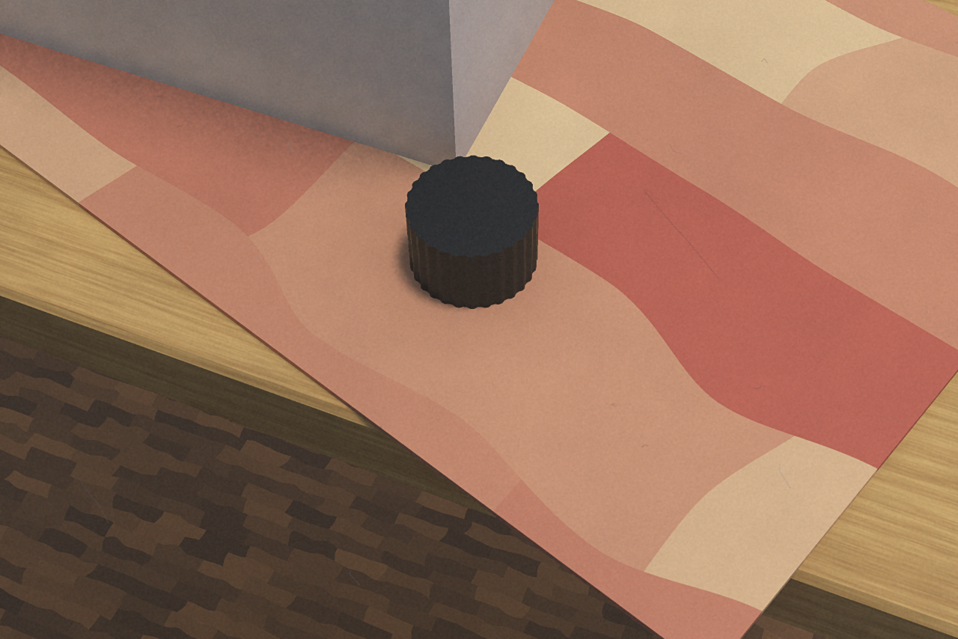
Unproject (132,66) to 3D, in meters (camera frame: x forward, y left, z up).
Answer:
(0.473, 0.107, 0.078)

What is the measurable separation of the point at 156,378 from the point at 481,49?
13.1cm

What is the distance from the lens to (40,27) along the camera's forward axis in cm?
47.7

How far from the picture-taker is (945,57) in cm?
47.4

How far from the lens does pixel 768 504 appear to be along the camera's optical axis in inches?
15.07

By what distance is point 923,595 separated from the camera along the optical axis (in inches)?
14.55

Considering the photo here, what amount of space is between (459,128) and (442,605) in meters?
0.871

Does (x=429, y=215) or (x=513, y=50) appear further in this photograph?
(x=513, y=50)

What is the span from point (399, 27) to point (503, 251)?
6.7 cm

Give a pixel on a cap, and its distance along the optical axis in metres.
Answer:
[472, 231], 0.407 metres

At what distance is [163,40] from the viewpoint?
457mm

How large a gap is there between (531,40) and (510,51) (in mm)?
20

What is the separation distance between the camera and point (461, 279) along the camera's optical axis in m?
0.411

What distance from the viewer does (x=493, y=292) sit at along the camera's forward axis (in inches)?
16.41

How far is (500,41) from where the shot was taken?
0.450 metres

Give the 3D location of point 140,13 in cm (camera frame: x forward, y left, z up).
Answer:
(45.1, 10.0, 9.0)

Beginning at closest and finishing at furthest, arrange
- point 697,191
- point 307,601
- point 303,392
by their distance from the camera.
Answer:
point 303,392
point 697,191
point 307,601

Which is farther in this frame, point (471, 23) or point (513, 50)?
point (513, 50)
